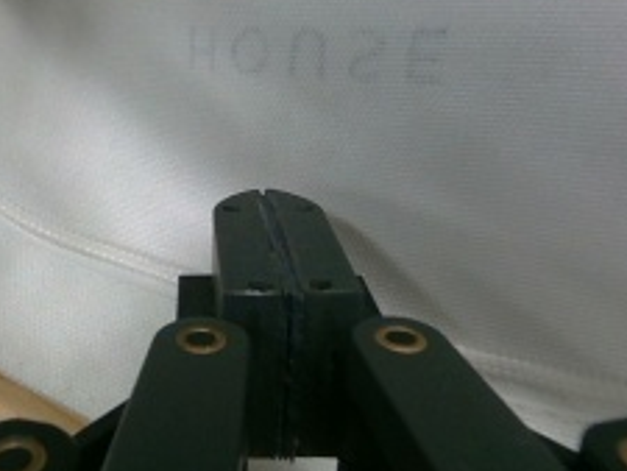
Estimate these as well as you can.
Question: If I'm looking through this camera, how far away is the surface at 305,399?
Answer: roughly 7.9 centimeters

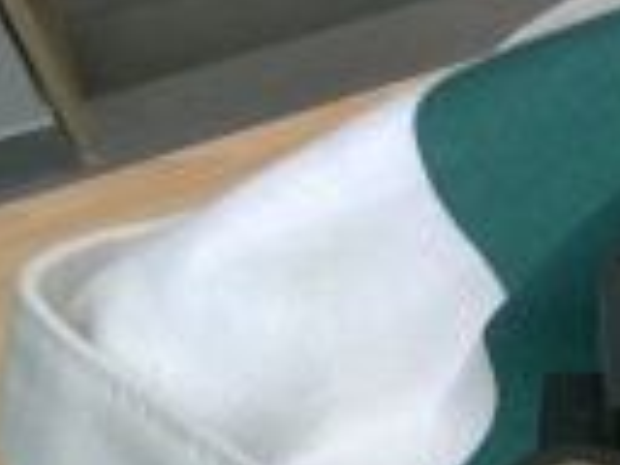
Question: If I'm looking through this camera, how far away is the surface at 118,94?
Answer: roughly 169.5 centimeters

